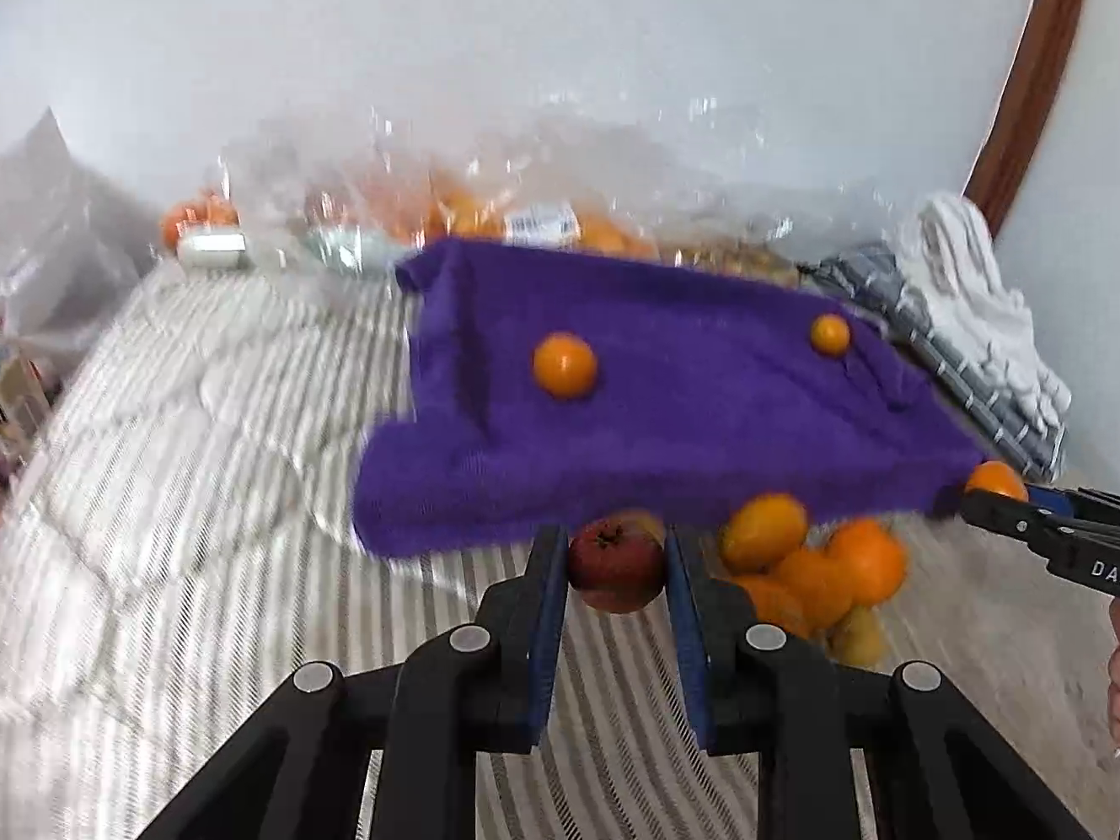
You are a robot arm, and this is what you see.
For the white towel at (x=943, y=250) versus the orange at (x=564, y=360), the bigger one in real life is the white towel.
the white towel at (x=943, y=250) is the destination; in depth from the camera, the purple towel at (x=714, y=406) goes farther
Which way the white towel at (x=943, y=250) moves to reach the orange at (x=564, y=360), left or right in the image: left.
